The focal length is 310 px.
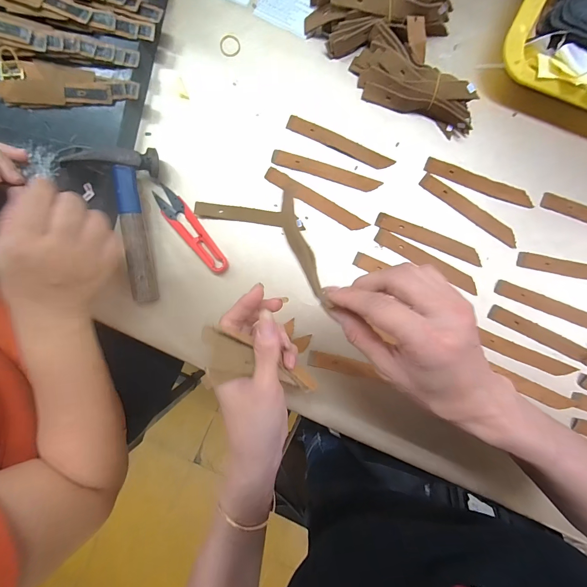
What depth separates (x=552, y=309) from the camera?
1.123 feet

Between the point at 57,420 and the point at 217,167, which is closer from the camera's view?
the point at 57,420

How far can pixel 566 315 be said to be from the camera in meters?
0.343

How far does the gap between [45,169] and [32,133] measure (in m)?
0.044

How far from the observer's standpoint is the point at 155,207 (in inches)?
13.81

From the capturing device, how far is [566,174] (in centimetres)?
36.0

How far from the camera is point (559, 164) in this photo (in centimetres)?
35.6

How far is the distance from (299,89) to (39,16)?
0.274m

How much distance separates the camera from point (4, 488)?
0.255 metres

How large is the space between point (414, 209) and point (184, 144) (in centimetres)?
26.9

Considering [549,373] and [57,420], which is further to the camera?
[549,373]

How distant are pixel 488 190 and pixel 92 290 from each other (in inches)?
16.31

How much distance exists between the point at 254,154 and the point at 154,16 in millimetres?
167

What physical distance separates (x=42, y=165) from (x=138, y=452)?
1.101m

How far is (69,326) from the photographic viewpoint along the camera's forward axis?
27.5cm

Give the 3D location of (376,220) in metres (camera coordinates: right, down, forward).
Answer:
(0.093, -0.082, 0.347)

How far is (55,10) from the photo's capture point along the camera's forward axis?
315 mm

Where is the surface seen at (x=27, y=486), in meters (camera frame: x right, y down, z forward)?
(-0.229, 0.166, 0.268)

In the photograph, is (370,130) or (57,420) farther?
(370,130)

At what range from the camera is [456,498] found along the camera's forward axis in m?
0.340

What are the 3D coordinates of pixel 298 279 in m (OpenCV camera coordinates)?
(0.006, -0.016, 0.354)
